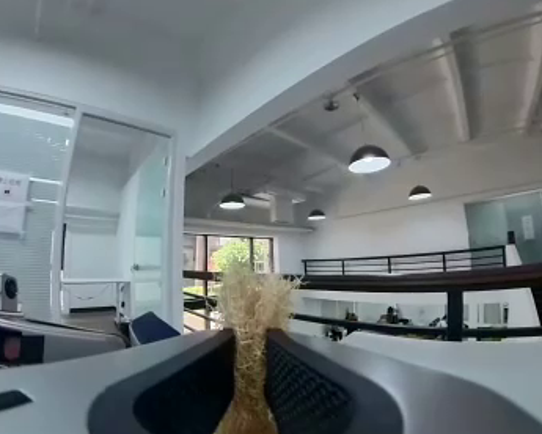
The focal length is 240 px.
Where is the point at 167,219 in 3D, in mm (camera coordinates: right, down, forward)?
(-1015, 25, 2194)

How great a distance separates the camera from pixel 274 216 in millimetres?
5606

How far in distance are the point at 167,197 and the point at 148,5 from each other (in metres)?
2.21

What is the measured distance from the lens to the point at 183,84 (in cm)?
251.5

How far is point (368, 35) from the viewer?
1.10 m

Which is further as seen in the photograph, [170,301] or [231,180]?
[231,180]

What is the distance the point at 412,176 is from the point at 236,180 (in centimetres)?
492.0

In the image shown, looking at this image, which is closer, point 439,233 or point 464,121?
point 464,121

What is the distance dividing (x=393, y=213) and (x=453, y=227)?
66.80 inches

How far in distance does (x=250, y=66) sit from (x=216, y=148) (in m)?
0.86

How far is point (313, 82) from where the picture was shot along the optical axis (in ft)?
4.77

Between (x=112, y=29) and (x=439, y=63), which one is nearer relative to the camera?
(x=112, y=29)

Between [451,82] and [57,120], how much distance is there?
17.862 ft

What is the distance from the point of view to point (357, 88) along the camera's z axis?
3.44 metres

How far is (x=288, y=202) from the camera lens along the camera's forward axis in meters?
5.95

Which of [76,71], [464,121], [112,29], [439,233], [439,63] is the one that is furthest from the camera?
[439,233]

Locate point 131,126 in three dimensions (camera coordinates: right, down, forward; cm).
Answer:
(-137.5, -89.8, 203.2)

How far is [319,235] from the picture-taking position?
320.64 inches

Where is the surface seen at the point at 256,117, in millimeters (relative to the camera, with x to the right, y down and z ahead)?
(-109, -814, 1839)

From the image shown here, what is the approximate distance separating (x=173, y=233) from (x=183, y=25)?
2.48 metres

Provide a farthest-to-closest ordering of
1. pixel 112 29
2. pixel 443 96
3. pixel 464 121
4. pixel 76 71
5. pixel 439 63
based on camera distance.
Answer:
pixel 464 121, pixel 443 96, pixel 439 63, pixel 112 29, pixel 76 71

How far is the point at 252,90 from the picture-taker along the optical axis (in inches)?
72.02

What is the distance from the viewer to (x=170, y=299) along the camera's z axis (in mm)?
2082
